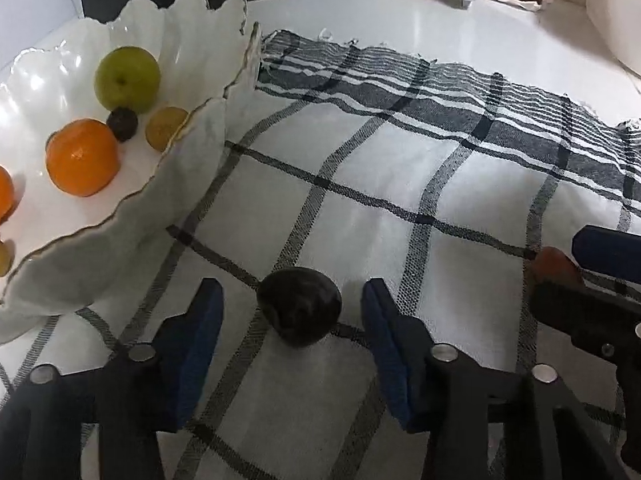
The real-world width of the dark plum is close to 1.0 inches.
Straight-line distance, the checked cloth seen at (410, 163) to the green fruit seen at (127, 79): 7.1 inches.
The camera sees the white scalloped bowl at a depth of 4.0 inches.
